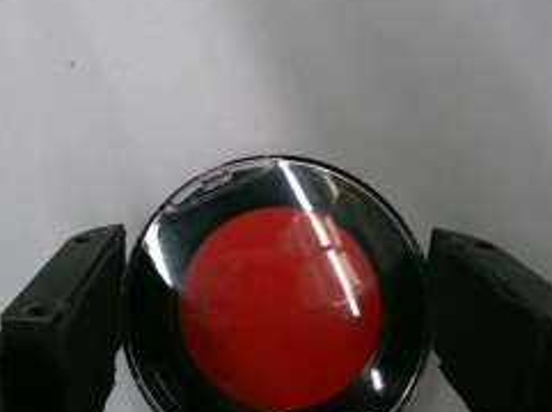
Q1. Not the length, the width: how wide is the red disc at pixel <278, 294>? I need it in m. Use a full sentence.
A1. To fit around the red disc at pixel <278, 294>, the fingers should spread 0.033m.

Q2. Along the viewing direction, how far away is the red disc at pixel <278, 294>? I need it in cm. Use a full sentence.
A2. The red disc at pixel <278, 294> appears at a camera distance of 8.3cm.

